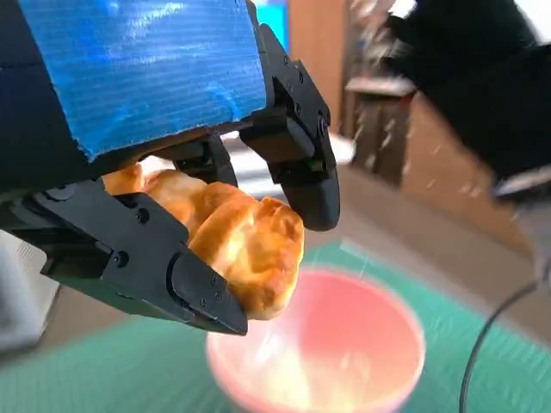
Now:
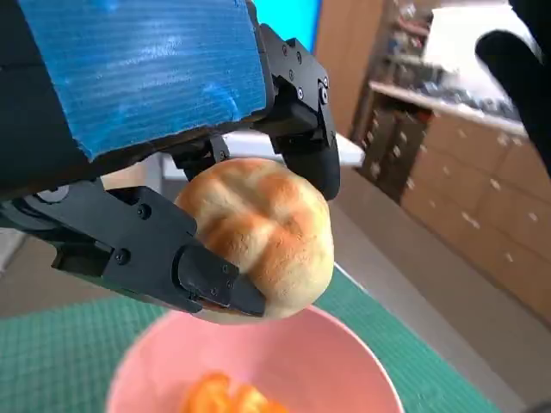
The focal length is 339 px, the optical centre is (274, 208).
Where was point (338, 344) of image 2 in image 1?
[359, 291]
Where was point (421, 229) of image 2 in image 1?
[425, 209]
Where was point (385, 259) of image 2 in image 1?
[396, 244]
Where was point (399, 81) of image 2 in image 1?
[373, 77]
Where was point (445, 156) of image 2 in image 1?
[432, 135]
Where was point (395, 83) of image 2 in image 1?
[370, 80]
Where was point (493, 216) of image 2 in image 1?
[490, 182]
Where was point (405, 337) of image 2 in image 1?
[416, 288]
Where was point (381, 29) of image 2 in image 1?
[347, 31]
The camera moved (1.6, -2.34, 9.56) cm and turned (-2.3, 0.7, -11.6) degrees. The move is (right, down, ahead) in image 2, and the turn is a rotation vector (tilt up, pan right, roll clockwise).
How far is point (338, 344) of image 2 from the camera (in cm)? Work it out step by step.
Same point in image 1: (359, 291)
Lens distortion: small
With the camera's turn undone = (359, 291) rotated by (2.3, -0.7, 11.6) degrees = (337, 291)
Parallax in y = 291 - 344 = -53 px
Pixels from centre = 291 - 208 = 83 px
Depth = (focal length * move down - pixels from centre * move ahead) / parallax = (339 * (-2.34) - 83 * 9.56) / (-53) = (-793.26 - 793.48) / (-53) = -1586.74 / (-53) = 29.9 cm
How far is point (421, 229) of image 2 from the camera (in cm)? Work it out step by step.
Same point in image 1: (425, 209)
Lens distortion: small
With the camera's turn undone = (425, 209) rotated by (2.3, -0.7, 11.6) degrees = (418, 225)
Parallax in y = 225 - 229 = -4 px, too small to triangulate
Depth by eye ~ 256.8 cm
